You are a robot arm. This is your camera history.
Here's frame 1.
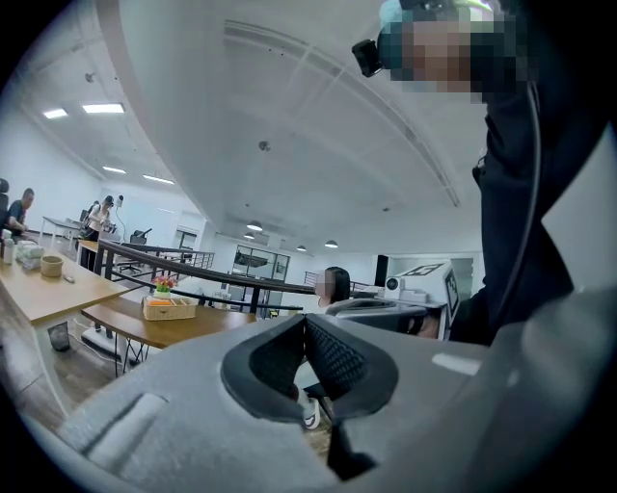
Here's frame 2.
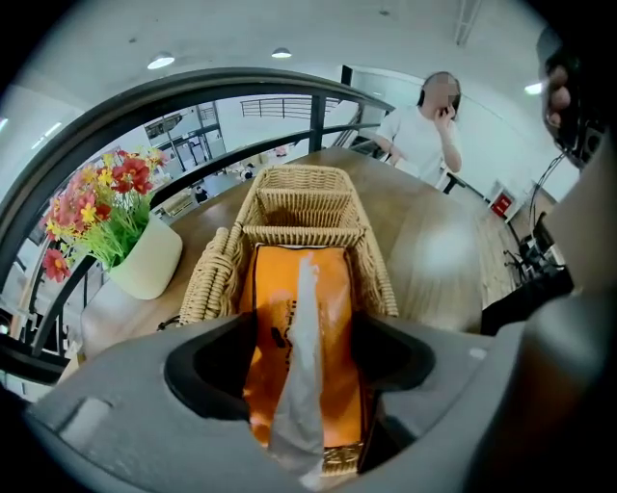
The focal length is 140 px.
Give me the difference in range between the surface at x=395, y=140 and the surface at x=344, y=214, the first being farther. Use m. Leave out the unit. 0.50
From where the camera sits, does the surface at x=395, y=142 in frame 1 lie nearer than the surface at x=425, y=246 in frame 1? yes
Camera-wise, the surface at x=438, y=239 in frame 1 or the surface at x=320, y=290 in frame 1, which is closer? surface at x=320, y=290 in frame 1
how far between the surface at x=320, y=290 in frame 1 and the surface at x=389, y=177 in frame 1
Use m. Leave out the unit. 3.34
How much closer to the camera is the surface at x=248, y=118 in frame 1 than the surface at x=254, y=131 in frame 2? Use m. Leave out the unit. 3.82
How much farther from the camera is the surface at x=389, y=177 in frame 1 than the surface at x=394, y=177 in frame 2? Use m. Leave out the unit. 2.58
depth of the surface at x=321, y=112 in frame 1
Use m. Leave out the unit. 1.90
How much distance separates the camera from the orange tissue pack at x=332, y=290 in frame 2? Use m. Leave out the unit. 0.10
